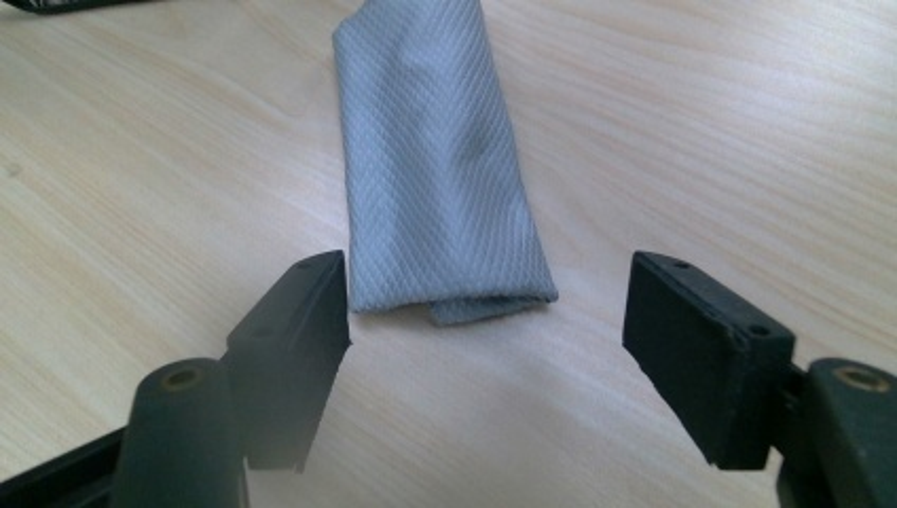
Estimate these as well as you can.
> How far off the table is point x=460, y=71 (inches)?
It's 1.0 inches up.
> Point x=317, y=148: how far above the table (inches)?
It's 0.0 inches up.
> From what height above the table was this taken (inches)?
The camera is at 6.2 inches.
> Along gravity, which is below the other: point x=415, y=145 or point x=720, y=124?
It's point x=720, y=124.
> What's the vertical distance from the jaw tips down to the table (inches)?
The drop is 1.9 inches.
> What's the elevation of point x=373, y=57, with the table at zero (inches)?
Its height is 0.6 inches.
